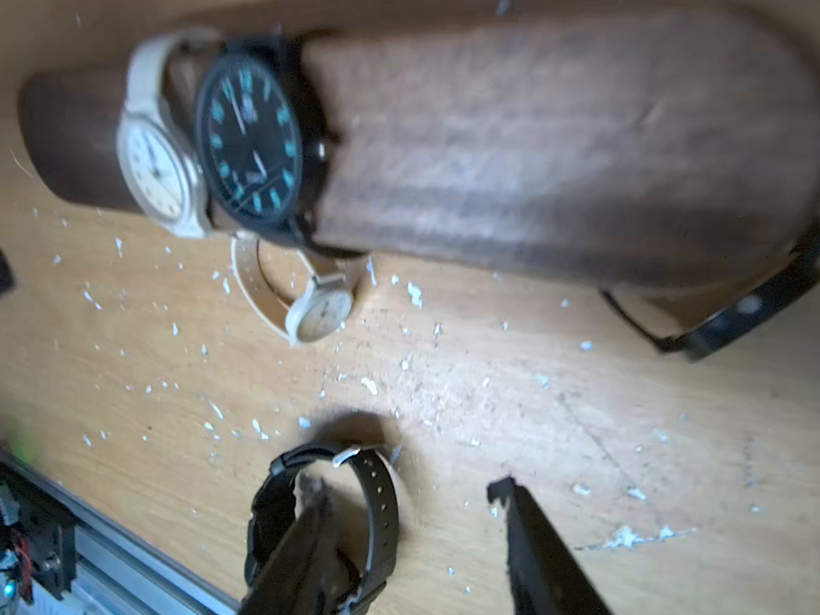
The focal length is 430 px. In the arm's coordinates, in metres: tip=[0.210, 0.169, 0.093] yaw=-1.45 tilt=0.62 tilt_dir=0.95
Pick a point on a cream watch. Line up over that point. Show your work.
Cream watch: pixel (318, 312)
Where the gripper would land: (512, 391)
Offset right in the image: about -0.077 m
Offset up in the image: about 0.027 m
Image right, in the arm's axes = (cos(yaw), sin(yaw)) = (cos(-1.45), sin(-1.45)) = (0.121, -0.993)
Image up, in the arm's axes = (-sin(yaw), cos(yaw)) = (0.993, 0.121)
Move = offset right * image right + offset up * image up = -0.077 * (0.121, -0.993) + 0.027 * (0.993, 0.121) = (0.017, 0.080) m
Target = tip + move = (0.210, 0.169) + (0.017, 0.080) = (0.227, 0.249) m
Distance to move = sqrt(0.017^2 + 0.080^2) = 0.082 m
Lined up before the move (within 0.02 m)? 0.082 >= 0.02, so no
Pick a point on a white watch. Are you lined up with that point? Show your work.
White watch: pixel (156, 153)
Where the gripper would land: (512, 391)
Offset right in the image: about -0.083 m
Offset up in the image: about 0.080 m
Image right, in the arm's axes = (cos(yaw), sin(yaw)) = (cos(-1.45), sin(-1.45)) = (0.121, -0.993)
Image up, in the arm's axes = (-sin(yaw), cos(yaw)) = (0.993, 0.121)
Move = offset right * image right + offset up * image up = -0.083 * (0.121, -0.993) + 0.080 * (0.993, 0.121) = (0.069, 0.092) m
Target = tip + move = (0.210, 0.169) + (0.069, 0.092) = (0.279, 0.261) m
Distance to move = sqrt(0.069^2 + 0.092^2) = 0.115 m
Lined up (within 0.02 m)? 0.115 >= 0.02, so no
